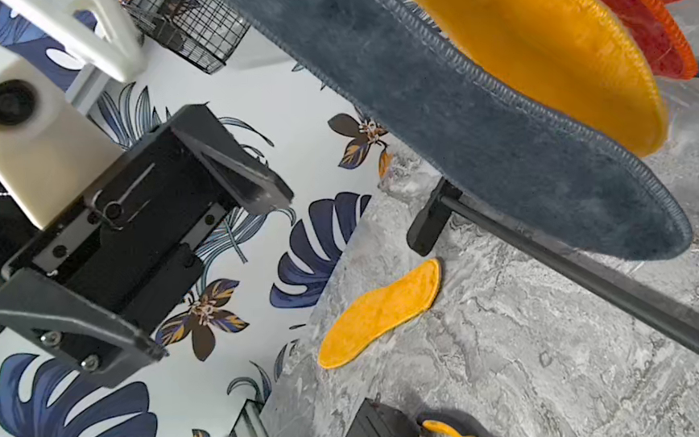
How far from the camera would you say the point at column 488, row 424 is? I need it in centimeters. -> It's 44.7 cm away.
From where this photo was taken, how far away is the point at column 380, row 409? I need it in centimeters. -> Looks like 52.6 cm.
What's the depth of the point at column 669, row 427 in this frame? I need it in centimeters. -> Looks like 31.0 cm.
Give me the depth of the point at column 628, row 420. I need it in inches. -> Depth: 13.2 in.
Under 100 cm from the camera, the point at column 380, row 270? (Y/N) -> Y
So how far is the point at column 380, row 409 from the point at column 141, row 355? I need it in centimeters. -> About 30.6 cm.
